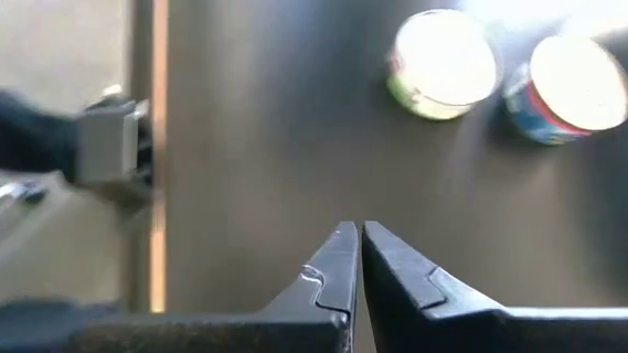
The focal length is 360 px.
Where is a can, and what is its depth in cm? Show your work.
Location: (442, 61)
Opposite edges: (389, 88), (487, 41)
Size in pixels = √((487 - 389)² + (88 - 41)²) = 109 px
Physical size ≈ 9.0 cm
Depth = focal length × physical size / size in pixels = 360 × 9.0 / 109 = 29.7 cm
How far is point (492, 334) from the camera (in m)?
0.040
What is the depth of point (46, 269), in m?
0.211
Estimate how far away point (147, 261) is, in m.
0.224
